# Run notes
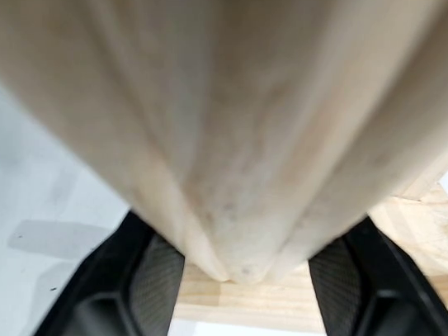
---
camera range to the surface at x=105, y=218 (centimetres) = 17.4
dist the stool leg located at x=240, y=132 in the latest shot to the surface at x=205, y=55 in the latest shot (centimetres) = 1.5
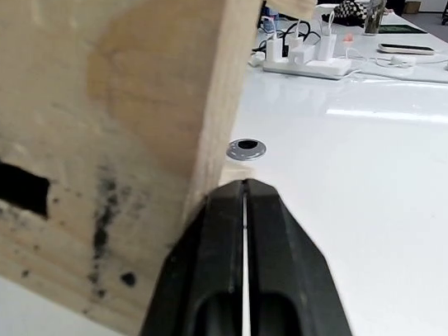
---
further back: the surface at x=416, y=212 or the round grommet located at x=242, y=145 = round grommet located at x=242, y=145
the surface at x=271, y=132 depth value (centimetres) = 41.0
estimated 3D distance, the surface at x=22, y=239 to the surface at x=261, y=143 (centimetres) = 31.5
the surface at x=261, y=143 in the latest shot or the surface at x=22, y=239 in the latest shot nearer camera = surface at x=22, y=239 in the latest shot
